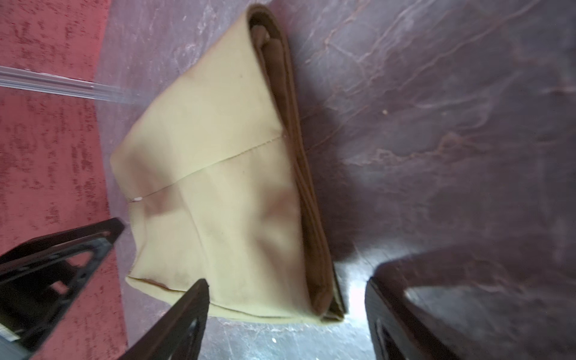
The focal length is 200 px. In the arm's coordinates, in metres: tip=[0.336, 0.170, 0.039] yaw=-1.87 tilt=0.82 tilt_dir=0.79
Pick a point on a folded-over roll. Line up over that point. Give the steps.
Folded-over roll: pixel (208, 161)
Spot straight below the gripper: (296, 283)
Offset right in the image ≈ -0.073 m
Offset up in the image ≈ 0.054 m
Image right, in the arm's axes = (cos(yaw), sin(yaw)) = (cos(-1.87), sin(-1.87)) = (-0.295, -0.956)
Image up, in the arm's axes = (-sin(yaw), cos(yaw)) = (0.956, -0.295)
Move = offset right * image right + offset up * image up = -0.073 * (-0.295, -0.956) + 0.054 * (0.956, -0.295) = (0.073, 0.054) m
Goal = tip + move = (0.336, 0.170) + (0.073, 0.054) = (0.409, 0.224) m
Distance to move = sqrt(0.073^2 + 0.054^2) = 0.091 m
Lined up to begin with (within 0.02 m)? 0.091 >= 0.02, so no
